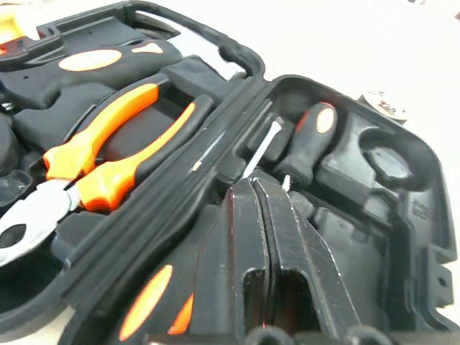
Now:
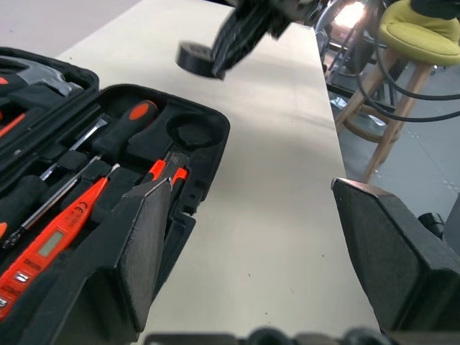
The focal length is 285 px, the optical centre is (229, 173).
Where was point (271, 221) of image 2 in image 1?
out of view
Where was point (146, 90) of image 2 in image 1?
[323, 88]
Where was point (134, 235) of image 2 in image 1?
on the gripper
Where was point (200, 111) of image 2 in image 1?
[391, 130]
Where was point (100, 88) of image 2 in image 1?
[265, 75]
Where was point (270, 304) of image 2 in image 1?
out of view
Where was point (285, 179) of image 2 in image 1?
out of view
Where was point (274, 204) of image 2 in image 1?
out of view
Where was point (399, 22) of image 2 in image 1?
out of view
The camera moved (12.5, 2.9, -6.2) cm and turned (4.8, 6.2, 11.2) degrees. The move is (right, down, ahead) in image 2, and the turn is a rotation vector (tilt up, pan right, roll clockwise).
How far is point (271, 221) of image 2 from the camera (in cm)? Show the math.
Same point in image 1: out of view, so can't triangulate
Depth ~ 23.2 cm
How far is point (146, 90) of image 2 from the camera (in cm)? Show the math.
Same point in image 1: (323, 88)
Lens distortion: small
Corrected for the turn = (323, 88) rotated by (-4.8, -6.2, -11.2) degrees = (273, 102)
Disparity in x = 273 - 146 = 127 px
Pixels from centre = 273 - 229 = 44 px
Depth = (focal length * move right - pixels from centre * move ahead) / disparity = (285 * 12.5 - 44 * (-6.2)) / 127 = (3562.5 - (-272.8)) / 127 = 3835.3 / 127 = 30.2 cm
